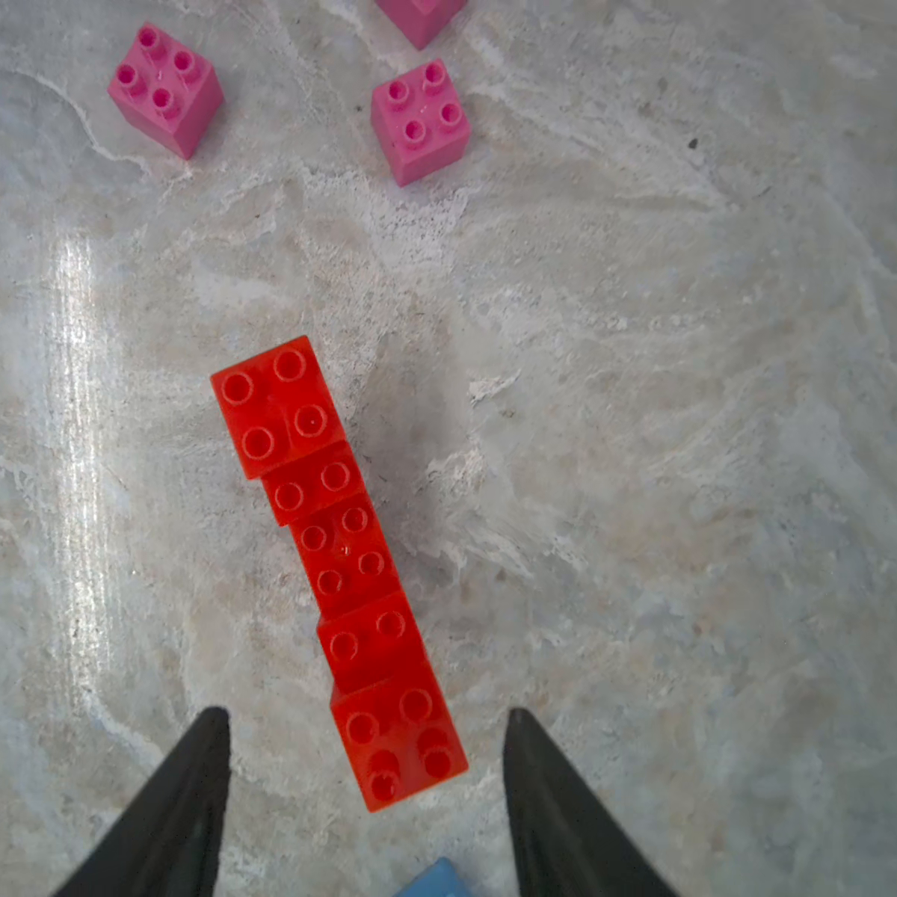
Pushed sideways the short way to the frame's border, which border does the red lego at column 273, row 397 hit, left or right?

left

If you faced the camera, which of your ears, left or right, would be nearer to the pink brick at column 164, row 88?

right

